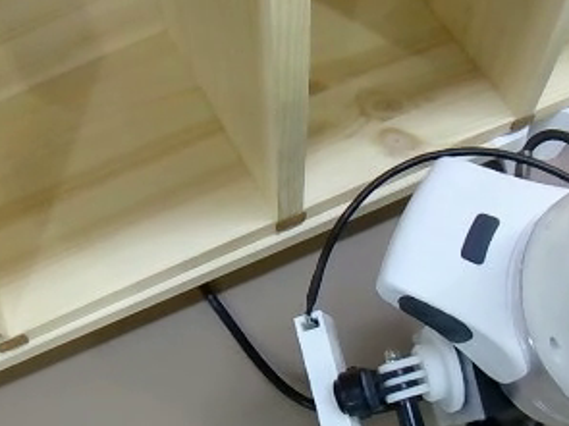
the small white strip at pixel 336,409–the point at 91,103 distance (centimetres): 29.1
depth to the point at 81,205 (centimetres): 44.1
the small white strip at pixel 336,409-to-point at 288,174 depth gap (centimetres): 9.8
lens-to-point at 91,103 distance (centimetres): 47.8
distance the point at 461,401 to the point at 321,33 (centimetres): 30.1
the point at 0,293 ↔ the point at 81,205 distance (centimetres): 7.8
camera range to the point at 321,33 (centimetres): 50.1
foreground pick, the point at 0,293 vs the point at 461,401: point at 461,401
